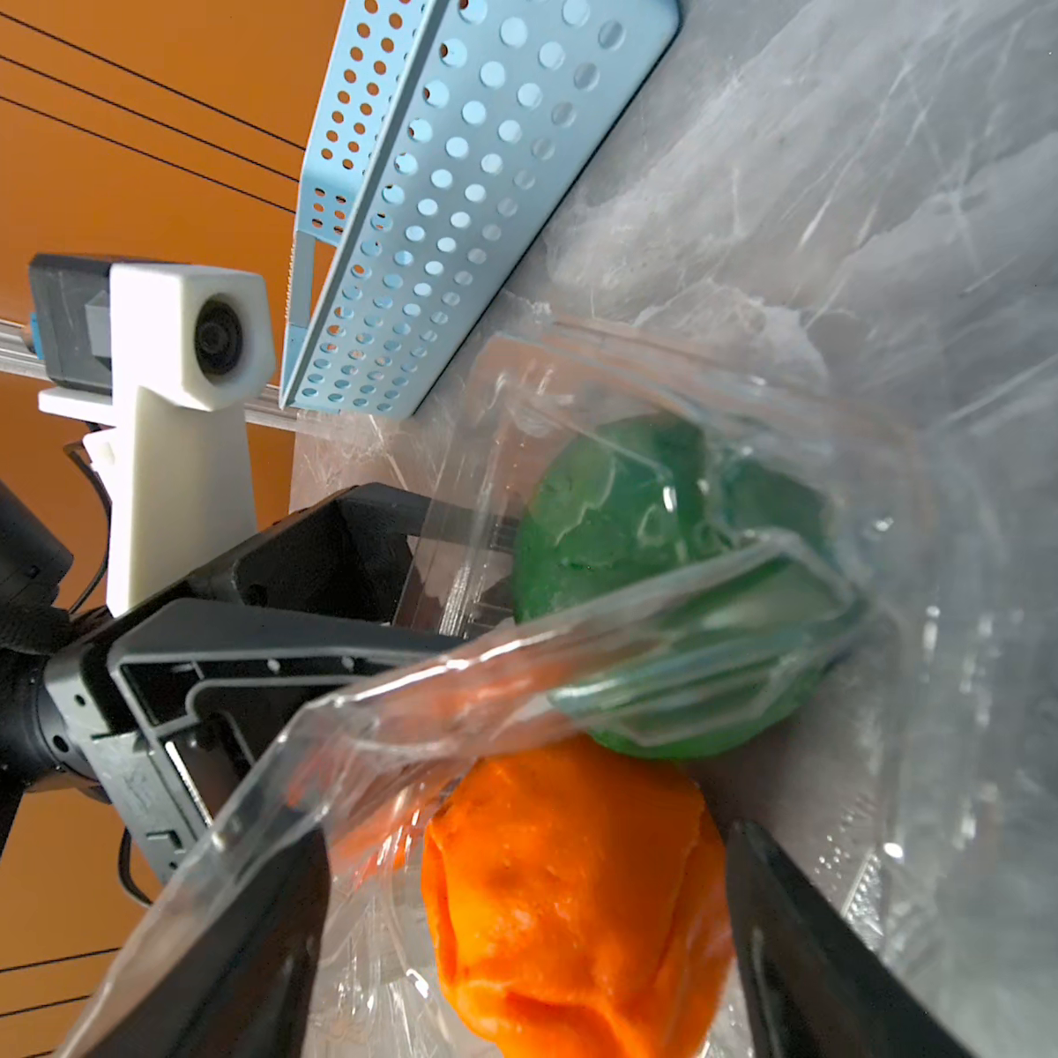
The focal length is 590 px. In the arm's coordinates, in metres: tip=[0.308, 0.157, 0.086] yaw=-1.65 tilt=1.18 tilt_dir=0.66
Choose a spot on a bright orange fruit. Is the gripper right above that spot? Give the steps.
Bright orange fruit: at (569, 906)
Spot straight below the gripper: (709, 833)
Error right in the image: about -0.008 m
Error up in the image: about -0.011 m
Image right, in the arm's axes = (cos(yaw), sin(yaw)) = (cos(-1.65), sin(-1.65)) = (-0.079, -0.997)
Image up, in the arm's axes = (-sin(yaw), cos(yaw)) = (0.997, -0.079)
Move = error right * image right + error up * image up = -0.008 * (-0.079, -0.997) + (-0.011) * (0.997, -0.079) = (-0.010, 0.009) m
Goal = tip + move = (0.308, 0.157) + (-0.010, 0.009) = (0.298, 0.166) m
Distance to move = sqrt((-0.010)^2 + 0.009^2) = 0.013 m
Lined up (within 0.02 m)? 0.013 < 0.02, so yes
